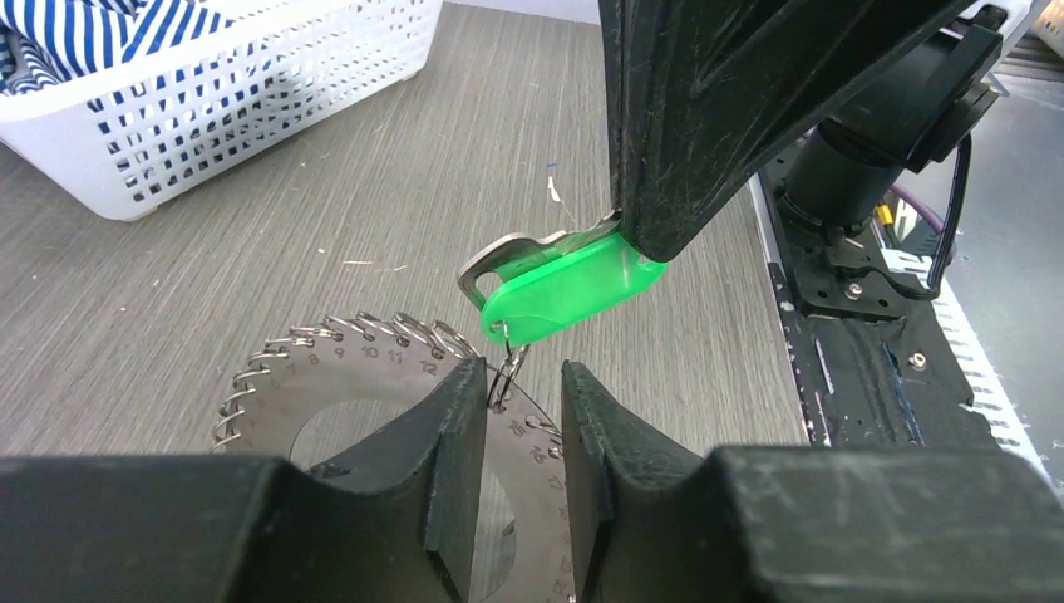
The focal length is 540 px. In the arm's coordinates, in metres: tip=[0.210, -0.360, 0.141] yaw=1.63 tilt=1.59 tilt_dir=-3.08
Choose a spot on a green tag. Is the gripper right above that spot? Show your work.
Green tag: at (541, 300)
Going straight down, the gripper lands at: (522, 369)
Offset right in the image ≈ 0.003 m
Offset up in the image ≈ -0.004 m
Image right, in the arm's axes = (cos(yaw), sin(yaw)) = (cos(1.63), sin(1.63)) = (-0.059, 0.998)
Image up, in the arm's axes = (-sin(yaw), cos(yaw)) = (-0.998, -0.059)
Move = offset right × image right + offset up × image up = 0.003 × (-0.059, 0.998) + (-0.004) × (-0.998, -0.059) = (0.004, 0.003) m
Target = tip + move = (0.210, -0.360) + (0.004, 0.003) = (0.214, -0.357) m
Length of the move = √(0.004² + 0.003²) = 0.005 m
Lined up (within 0.02 m)? 0.005 < 0.02, so yes
